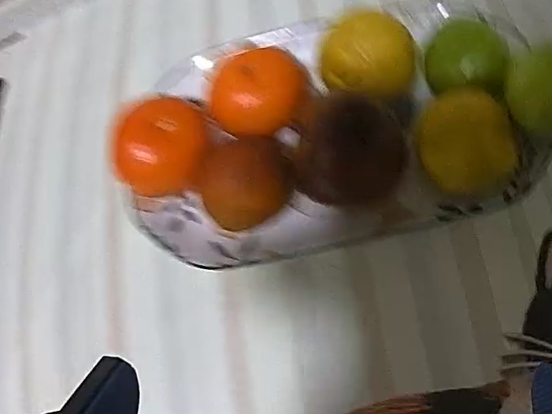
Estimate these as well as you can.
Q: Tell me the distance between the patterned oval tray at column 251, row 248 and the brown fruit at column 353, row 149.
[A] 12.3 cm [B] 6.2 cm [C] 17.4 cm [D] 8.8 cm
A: [D]
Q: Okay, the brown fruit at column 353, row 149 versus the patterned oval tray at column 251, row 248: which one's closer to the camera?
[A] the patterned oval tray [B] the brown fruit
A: [B]
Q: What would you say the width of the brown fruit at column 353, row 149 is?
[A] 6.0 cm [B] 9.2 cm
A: [A]
